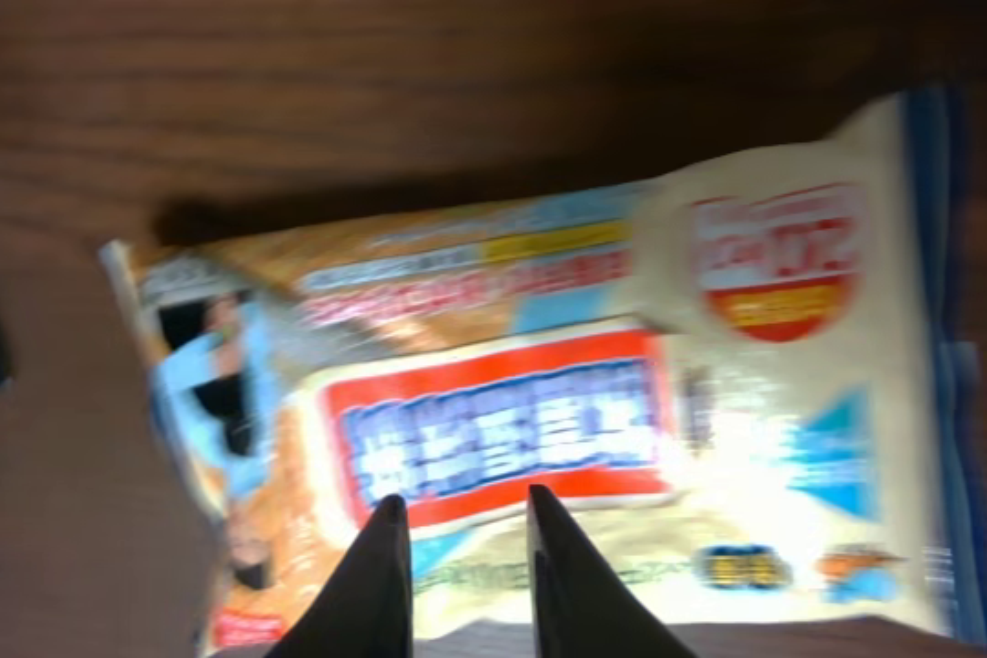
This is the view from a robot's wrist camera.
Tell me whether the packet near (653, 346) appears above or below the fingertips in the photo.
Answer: above
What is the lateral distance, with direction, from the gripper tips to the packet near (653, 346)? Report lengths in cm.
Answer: right by 4.8
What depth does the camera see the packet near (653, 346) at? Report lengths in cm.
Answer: 14.2
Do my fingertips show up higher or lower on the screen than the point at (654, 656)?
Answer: higher
